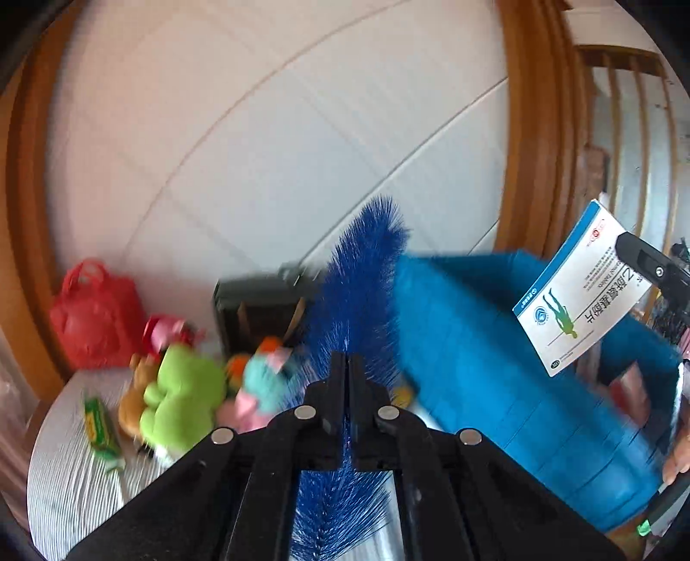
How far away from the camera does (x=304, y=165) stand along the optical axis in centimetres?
60.6

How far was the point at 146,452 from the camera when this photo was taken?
32.9 centimetres

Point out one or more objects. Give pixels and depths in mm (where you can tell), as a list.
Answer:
- green packet (101, 425)
- dark box (258, 311): 585 mm
- blue fabric bin (496, 353): 270 mm
- striped tablecloth (64, 466)
- red bag (92, 319)
- blue feather (362, 275)

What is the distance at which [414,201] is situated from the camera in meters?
0.75

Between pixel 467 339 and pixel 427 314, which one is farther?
pixel 427 314

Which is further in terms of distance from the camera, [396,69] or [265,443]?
[396,69]

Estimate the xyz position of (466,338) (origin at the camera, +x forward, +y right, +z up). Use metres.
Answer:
(0.317, 0.162, -0.062)

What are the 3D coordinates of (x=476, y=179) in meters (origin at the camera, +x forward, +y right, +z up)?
(0.784, 0.464, 0.392)

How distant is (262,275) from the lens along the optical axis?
0.66m

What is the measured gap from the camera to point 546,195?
0.73 metres

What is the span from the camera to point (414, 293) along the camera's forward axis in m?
0.43

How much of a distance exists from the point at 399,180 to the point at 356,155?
148 mm

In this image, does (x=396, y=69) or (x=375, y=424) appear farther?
(x=396, y=69)

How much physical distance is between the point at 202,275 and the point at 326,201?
1.268 feet

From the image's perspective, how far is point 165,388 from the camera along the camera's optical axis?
34.9cm

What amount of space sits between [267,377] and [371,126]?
0.65 m

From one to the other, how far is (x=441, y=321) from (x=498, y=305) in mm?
409

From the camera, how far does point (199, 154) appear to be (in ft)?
1.66
